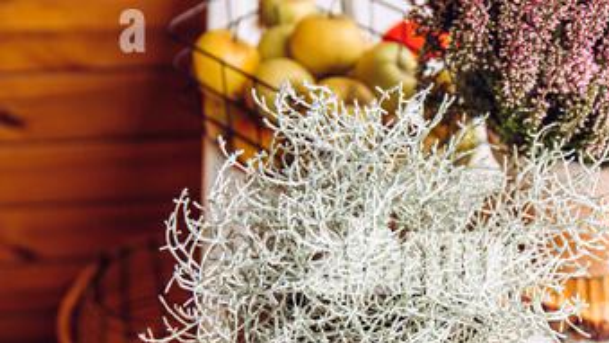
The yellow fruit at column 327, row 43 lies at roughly 1.23 m from the camera.
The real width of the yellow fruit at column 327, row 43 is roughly 0.06 m.
